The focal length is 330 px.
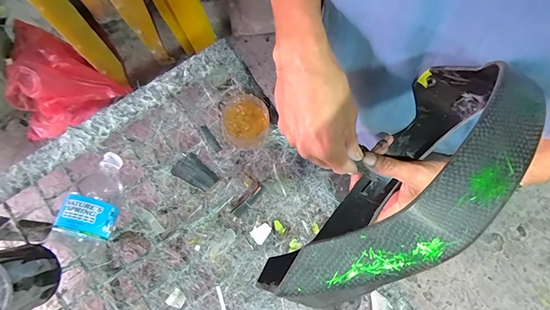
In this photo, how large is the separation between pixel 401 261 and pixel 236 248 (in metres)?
0.424

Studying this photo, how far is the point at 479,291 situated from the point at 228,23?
147.9 cm

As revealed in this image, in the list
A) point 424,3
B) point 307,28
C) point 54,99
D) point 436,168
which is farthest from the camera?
point 54,99

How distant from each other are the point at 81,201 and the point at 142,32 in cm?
100.7

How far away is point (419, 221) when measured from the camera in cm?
15.9

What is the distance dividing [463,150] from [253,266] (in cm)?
45.6

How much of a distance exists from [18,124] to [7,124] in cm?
3.4

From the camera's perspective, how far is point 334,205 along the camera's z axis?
1.866 feet

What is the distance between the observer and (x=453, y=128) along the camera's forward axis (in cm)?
31.8

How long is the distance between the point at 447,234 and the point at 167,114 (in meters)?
0.510

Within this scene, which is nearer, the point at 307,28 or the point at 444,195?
the point at 444,195

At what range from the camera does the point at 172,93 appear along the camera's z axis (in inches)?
22.80

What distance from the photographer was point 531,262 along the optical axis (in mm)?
1228

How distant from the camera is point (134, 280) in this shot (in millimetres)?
541

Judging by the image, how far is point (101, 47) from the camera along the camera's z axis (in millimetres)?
1254

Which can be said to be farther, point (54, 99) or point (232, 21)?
point (232, 21)

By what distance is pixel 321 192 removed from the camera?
1.873 feet

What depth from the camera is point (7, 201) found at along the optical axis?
0.541 metres

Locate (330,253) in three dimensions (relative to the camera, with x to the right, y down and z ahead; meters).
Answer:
(0.028, 0.050, 0.166)

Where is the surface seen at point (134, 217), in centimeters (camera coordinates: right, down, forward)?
(-23.4, 10.3, 54.5)

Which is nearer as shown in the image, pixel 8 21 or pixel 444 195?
pixel 444 195

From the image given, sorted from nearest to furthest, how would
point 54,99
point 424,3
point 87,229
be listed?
point 424,3, point 87,229, point 54,99

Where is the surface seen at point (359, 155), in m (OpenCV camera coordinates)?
(0.089, 0.000, 0.347)
